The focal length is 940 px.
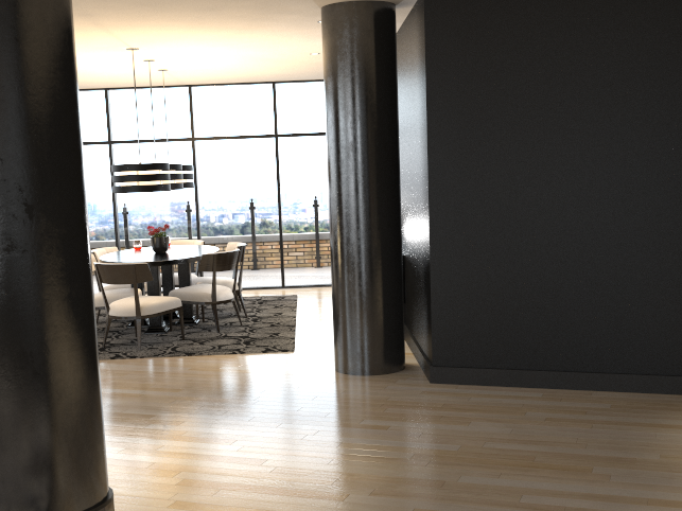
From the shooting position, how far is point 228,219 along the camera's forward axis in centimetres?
1258

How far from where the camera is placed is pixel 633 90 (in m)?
6.07

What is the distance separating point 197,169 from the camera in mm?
12515

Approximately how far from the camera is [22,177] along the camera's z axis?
11.4 ft

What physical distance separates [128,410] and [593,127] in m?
3.59

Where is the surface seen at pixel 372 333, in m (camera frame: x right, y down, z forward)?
(0.24, 0.59, 7.01)

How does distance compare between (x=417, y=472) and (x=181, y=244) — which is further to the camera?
(x=181, y=244)

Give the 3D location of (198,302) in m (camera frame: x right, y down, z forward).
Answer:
(-1.39, 0.46, 9.14)

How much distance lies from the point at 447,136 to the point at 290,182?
20.3ft

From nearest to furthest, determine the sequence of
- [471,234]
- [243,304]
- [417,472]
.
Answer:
[417,472]
[471,234]
[243,304]

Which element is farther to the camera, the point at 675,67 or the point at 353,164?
the point at 353,164

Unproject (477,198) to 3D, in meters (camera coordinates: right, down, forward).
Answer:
(0.94, -0.39, 6.49)

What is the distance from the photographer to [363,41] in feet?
22.4

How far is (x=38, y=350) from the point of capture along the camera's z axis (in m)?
3.53

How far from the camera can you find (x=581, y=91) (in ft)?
20.3

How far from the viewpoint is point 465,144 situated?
6.48m

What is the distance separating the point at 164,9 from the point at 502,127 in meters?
2.55

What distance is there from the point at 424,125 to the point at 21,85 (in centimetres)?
369

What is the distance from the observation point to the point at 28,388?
351 centimetres

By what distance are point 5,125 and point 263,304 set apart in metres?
7.66

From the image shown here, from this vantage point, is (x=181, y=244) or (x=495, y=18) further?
(x=181, y=244)

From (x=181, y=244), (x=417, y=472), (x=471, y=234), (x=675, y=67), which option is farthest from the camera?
(x=181, y=244)

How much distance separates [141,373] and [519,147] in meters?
3.41
